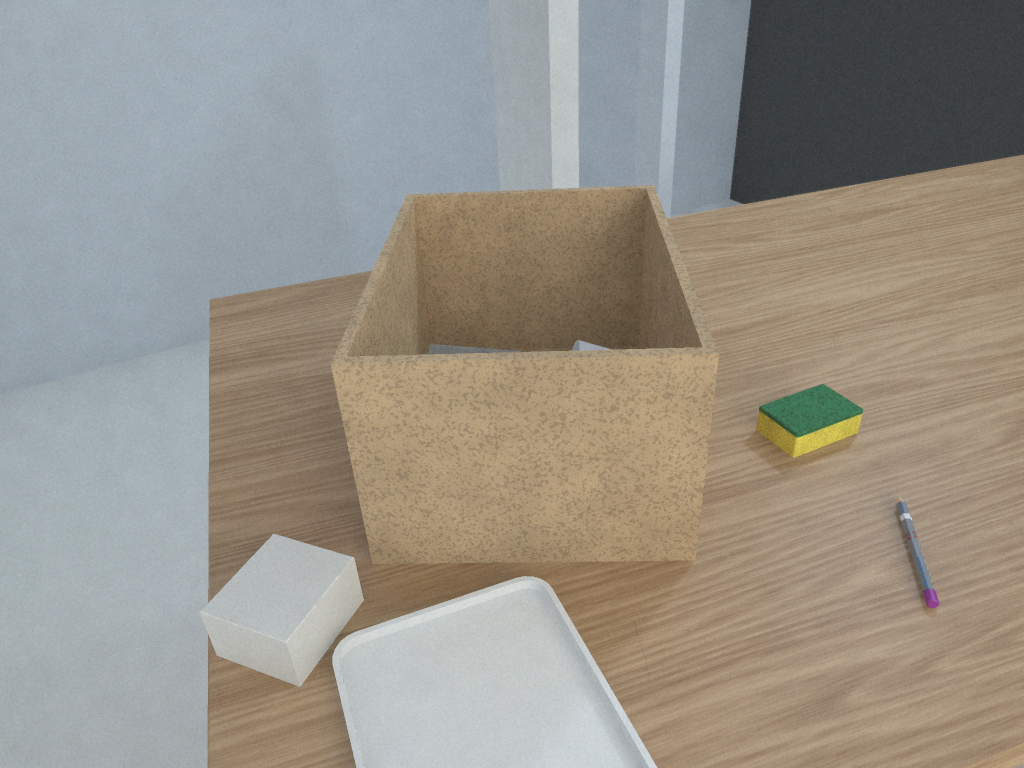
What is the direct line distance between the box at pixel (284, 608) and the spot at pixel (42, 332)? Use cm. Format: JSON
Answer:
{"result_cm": 250.6}
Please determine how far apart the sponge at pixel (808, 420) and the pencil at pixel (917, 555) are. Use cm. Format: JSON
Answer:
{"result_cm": 18.3}
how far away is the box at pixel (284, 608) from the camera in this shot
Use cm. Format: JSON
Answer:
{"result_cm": 60.1}
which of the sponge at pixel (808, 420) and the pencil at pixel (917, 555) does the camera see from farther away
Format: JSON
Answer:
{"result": "sponge"}
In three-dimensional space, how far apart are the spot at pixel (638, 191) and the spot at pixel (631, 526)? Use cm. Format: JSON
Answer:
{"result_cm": 42.8}
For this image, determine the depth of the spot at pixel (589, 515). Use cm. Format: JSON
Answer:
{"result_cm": 67.0}
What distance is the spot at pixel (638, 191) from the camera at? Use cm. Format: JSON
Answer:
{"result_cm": 90.7}
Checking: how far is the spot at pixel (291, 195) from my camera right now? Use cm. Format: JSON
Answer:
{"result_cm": 282.1}
